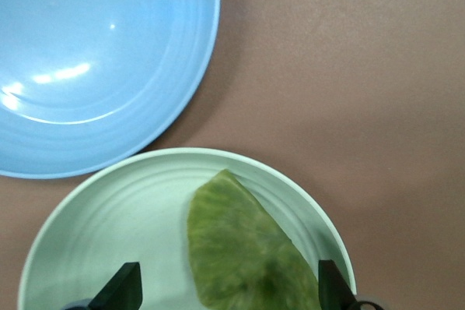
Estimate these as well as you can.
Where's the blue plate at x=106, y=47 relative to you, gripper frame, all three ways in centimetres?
left 7.5 cm, up 12.2 cm, forward 3.0 cm
